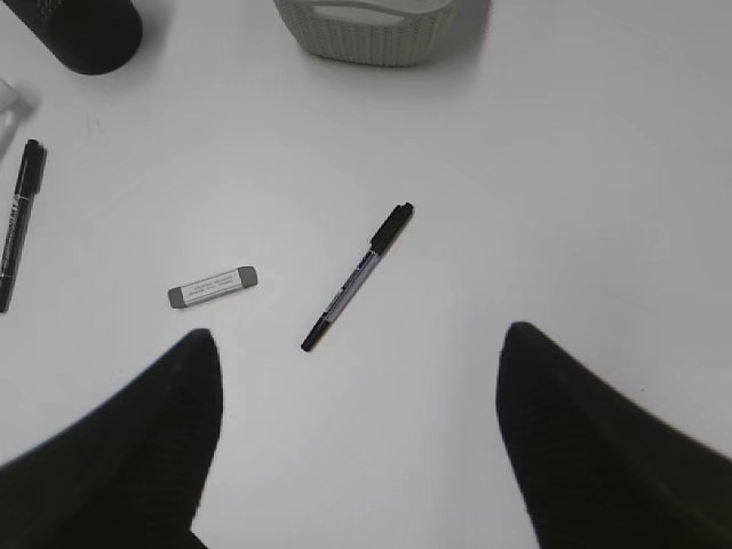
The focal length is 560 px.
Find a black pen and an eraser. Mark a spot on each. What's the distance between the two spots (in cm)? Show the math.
Black pen: pixel (400, 216), depth ≈ 43.3 cm
Eraser: pixel (232, 280), depth ≈ 42.1 cm
Difference across the image ≈ 13.6 cm
Depth difference = 43.3 − 42.1 = 1.2 cm
Straight-line distance = √(difference across the image² + depth difference²) = √(13.6² + 1.2²) = 13.7 cm
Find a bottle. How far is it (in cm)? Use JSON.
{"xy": [93, 34], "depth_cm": 43.9}
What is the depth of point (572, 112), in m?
0.459
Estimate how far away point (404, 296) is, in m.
0.427
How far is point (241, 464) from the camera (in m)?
0.401
